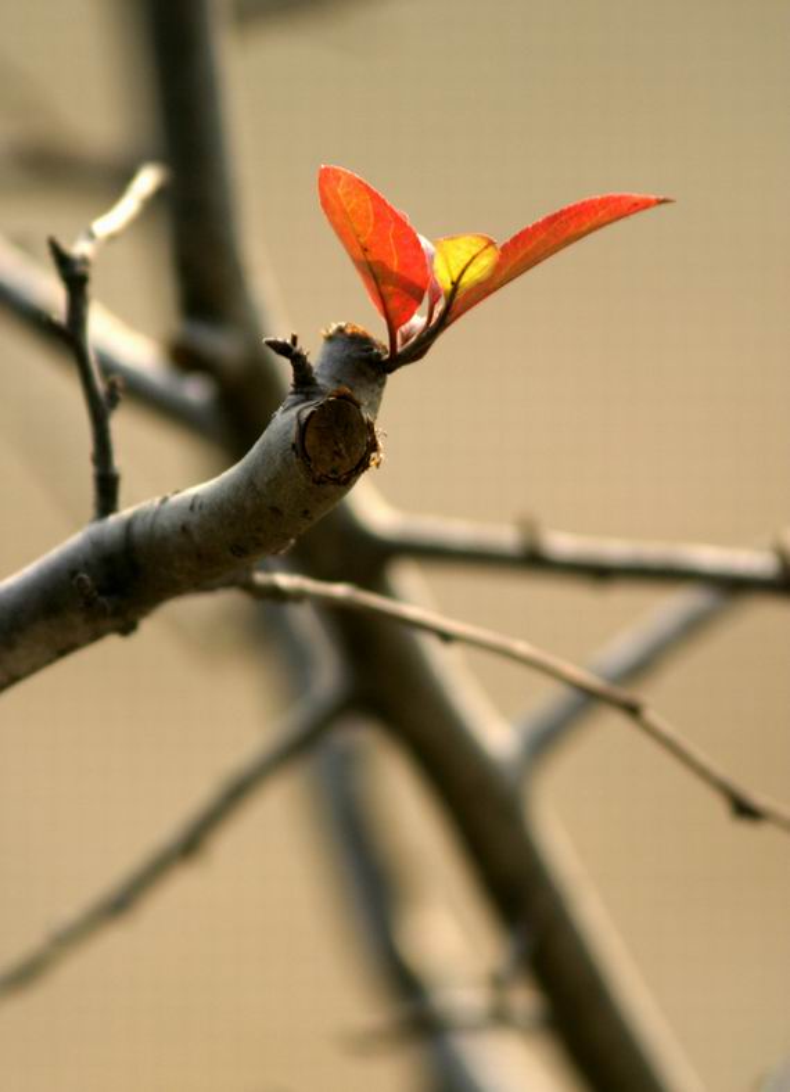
From the camera's viewpoint, the farther of the red leaf at (x=550, y=241) and the thin twig at (x=78, y=327) is the thin twig.
Seen from the camera, the yellow leaf at (x=463, y=262) lies at a depth of 23.0 cm.
Point (x=485, y=263) appears at a camera distance of 23.0 cm.
As the crow flies, the yellow leaf at (x=463, y=262) to the thin twig at (x=78, y=327) is 6.2 cm.
Between point (x=35, y=640) and the red leaf at (x=550, y=241), the distance is 7.8 cm.
